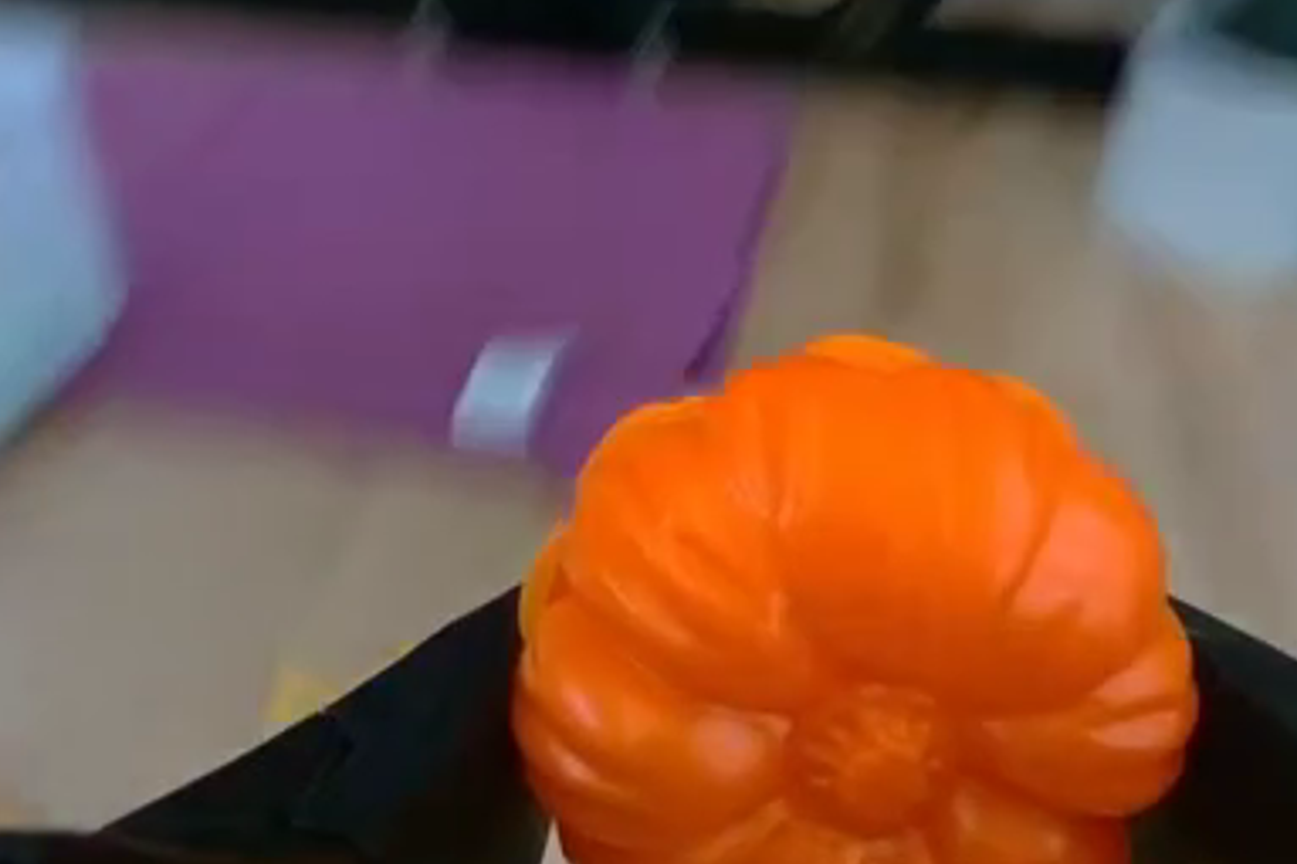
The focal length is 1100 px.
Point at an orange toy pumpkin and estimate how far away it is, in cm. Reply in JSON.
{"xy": [855, 706], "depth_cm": 7.9}
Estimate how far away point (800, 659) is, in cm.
7.7
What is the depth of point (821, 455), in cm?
7.9
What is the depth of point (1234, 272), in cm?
41.4
